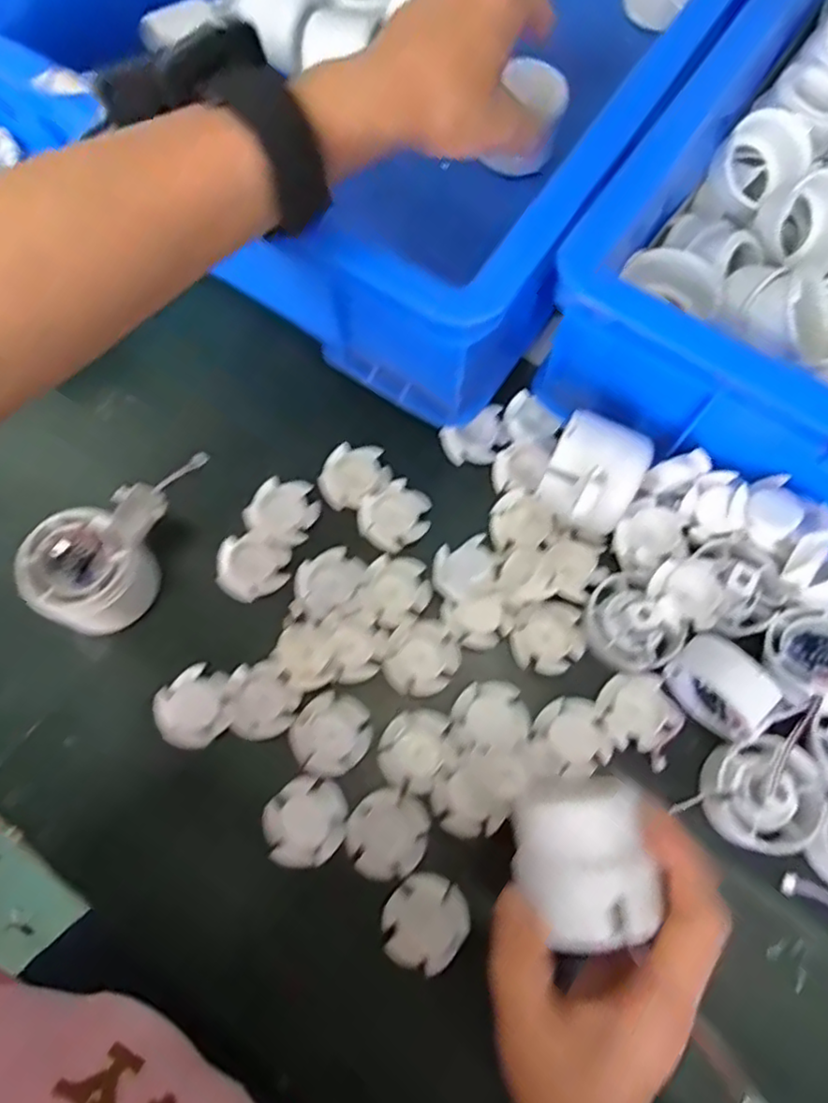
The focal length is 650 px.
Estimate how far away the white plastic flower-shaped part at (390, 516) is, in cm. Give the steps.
Endpoints: (363, 537), (427, 496)
Actual size ~ 4.7 cm
Size in pixels = sqrt((427 - 363)**2 + (537 - 496)**2) = 76 px
Depth = focal length * actual size / size in pixels = 650 * 4.7 / 76 = 40.2 cm
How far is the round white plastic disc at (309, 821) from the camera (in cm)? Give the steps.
Endpoints: (305, 774), (304, 869)
Actual size ~ 4.9 cm
Size in pixels = sqrt((305 - 304)**2 + (869 - 774)**2) = 95 px
Depth = focal length * actual size / size in pixels = 650 * 4.9 / 95 = 33.5 cm
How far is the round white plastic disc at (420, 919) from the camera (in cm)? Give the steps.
Endpoints: (428, 872), (428, 978)
Actual size ~ 5.2 cm
Size in pixels = 978 - 872 = 106 px
Depth = focal length * actual size / size in pixels = 650 * 5.2 / 106 = 31.9 cm
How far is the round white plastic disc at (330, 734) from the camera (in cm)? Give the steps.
Endpoints: (331, 689), (331, 778)
Actual size ~ 4.8 cm
Size in pixels = 778 - 689 = 89 px
Depth = focal length * actual size / size in pixels = 650 * 4.8 / 89 = 35.1 cm
